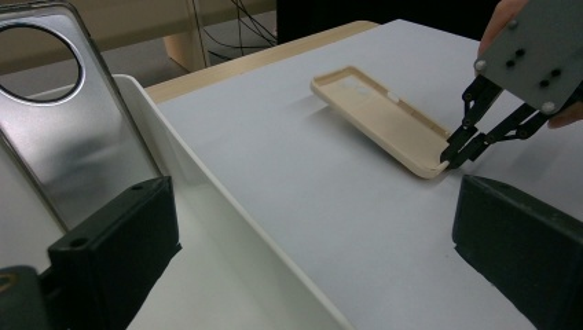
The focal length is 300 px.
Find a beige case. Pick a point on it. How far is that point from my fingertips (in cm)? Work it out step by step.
Where the fingertips would meet: at (316, 185), depth ≈ 11.4 cm
Beige case: at (403, 131), depth ≈ 31.7 cm
Ahead = object depth - fingertip depth = 31.7 - 11.4 = 20.3 cm
Right of the fingertips ≈ 11.0 cm
Down from the fingertips ≈ -4.4 cm
Total distance = √(ahead² + right² + down²) = √(20.3² + 11.0² + (-4.4)²) = 23.5 cm
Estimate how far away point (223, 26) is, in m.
2.37
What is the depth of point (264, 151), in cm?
31.4
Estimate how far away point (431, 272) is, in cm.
21.4
